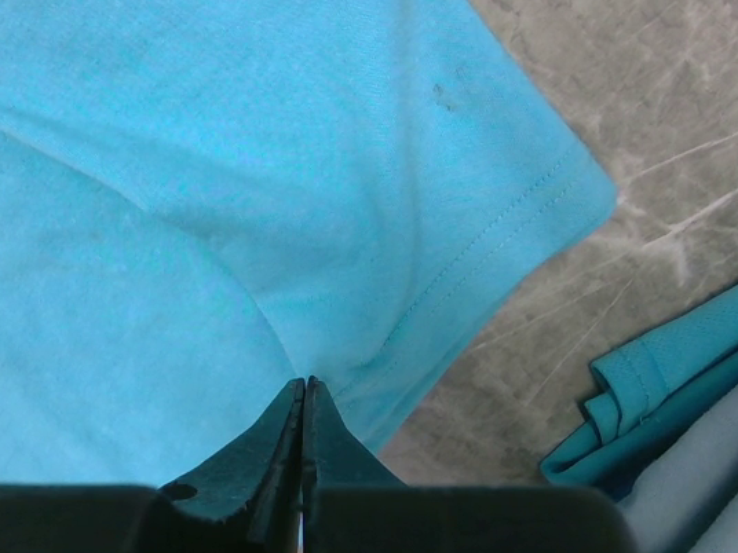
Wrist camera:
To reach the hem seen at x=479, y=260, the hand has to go right.
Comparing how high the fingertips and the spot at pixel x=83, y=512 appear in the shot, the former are higher.
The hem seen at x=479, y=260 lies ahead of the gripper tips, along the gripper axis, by 4.0 cm.
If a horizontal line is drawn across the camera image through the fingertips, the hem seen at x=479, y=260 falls above it.
